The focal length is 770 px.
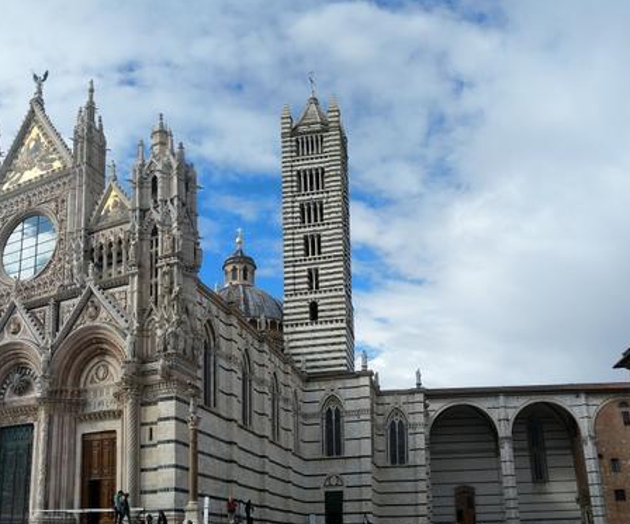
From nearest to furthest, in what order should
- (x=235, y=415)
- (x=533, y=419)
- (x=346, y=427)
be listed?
(x=235, y=415)
(x=346, y=427)
(x=533, y=419)

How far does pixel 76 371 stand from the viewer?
28.9 metres

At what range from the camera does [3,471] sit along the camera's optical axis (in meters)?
29.5

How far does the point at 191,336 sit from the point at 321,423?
1825 cm

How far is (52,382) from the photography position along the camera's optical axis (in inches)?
1112

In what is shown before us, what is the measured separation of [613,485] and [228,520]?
28076mm

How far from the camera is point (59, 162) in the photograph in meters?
33.5

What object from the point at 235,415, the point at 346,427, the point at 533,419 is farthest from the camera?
the point at 533,419

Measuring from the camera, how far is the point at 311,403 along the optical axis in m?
44.1

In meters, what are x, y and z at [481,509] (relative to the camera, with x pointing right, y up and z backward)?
(10.78, -16.07, -50.87)

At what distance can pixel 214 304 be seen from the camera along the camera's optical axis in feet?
106

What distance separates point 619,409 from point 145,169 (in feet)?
111

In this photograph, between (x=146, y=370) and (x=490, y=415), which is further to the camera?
(x=490, y=415)

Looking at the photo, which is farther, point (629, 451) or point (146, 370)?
point (629, 451)

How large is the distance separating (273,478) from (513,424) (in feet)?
69.0

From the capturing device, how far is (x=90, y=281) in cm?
2920

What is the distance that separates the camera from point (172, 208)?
2903 centimetres

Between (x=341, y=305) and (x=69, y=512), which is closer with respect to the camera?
(x=69, y=512)

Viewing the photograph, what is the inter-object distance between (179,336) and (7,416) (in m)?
8.87

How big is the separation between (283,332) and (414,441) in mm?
10117

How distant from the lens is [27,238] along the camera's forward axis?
3314cm

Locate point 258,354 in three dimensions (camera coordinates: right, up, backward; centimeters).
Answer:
(-274, -445, -3698)

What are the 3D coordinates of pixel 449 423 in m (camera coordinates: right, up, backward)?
(9.03, -10.93, -52.87)
